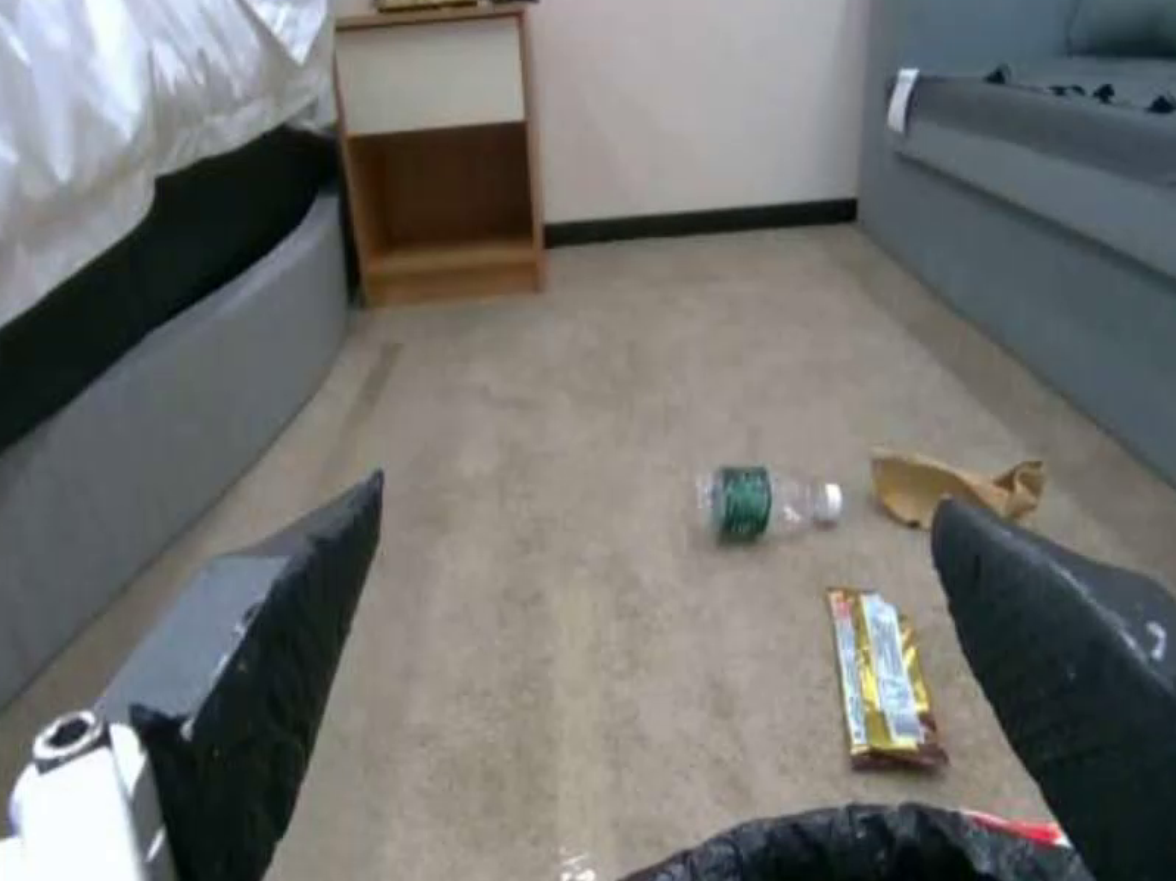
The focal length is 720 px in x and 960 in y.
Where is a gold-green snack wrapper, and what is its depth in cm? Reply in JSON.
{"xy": [889, 716], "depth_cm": 61.7}
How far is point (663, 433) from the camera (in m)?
1.06
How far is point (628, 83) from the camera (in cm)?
175.5
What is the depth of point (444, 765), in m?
0.62
